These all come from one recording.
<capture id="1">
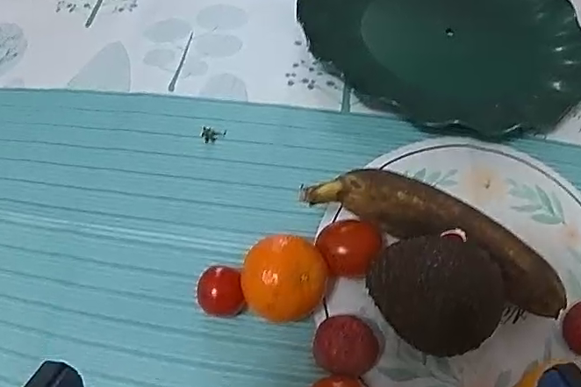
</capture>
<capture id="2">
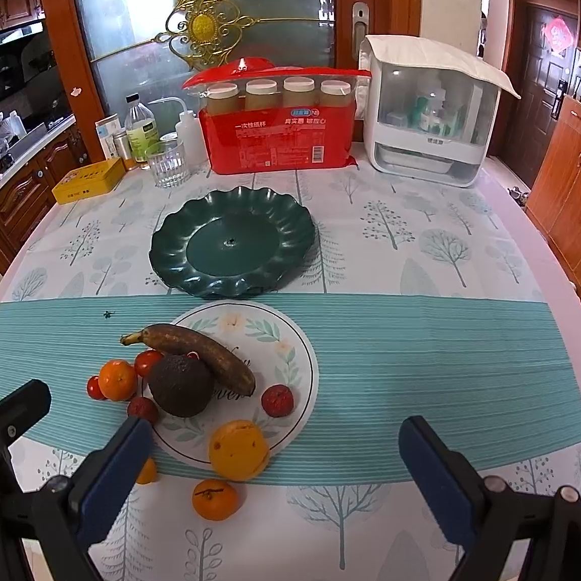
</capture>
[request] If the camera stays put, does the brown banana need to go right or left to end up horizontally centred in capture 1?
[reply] Left.
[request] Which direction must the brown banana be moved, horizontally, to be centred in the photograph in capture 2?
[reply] Right.
